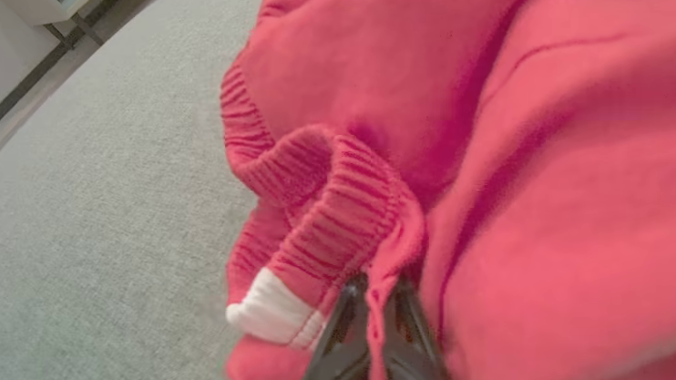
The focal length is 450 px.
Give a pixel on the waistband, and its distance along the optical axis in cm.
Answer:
(334, 206), 10.0 cm

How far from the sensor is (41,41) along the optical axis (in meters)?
1.940

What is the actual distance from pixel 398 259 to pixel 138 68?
1.009 feet

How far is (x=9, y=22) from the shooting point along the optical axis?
1.853 m

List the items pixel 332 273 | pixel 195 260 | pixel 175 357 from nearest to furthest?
pixel 332 273 → pixel 175 357 → pixel 195 260

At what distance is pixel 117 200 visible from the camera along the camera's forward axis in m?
0.231

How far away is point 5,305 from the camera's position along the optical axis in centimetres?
23.0

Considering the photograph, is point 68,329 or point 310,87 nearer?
point 310,87

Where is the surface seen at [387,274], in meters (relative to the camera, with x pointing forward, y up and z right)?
(0.093, -0.018, 0.011)

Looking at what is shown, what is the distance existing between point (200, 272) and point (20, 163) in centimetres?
26.6

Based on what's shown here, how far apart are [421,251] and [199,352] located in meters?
0.088

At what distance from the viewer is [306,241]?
9.9cm

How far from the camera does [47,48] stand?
1.962 meters

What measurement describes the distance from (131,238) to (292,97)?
0.398 feet

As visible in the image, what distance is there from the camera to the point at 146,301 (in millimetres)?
173

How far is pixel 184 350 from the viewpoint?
0.485ft

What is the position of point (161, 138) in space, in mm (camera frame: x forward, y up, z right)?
(249, 26, -92)

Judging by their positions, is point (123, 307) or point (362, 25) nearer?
point (362, 25)
